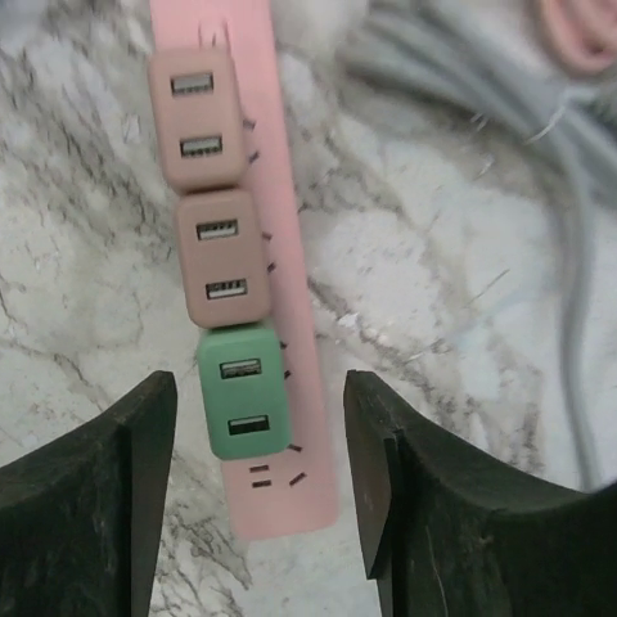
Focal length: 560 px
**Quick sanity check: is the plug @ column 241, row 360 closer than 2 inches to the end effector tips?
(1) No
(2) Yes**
2

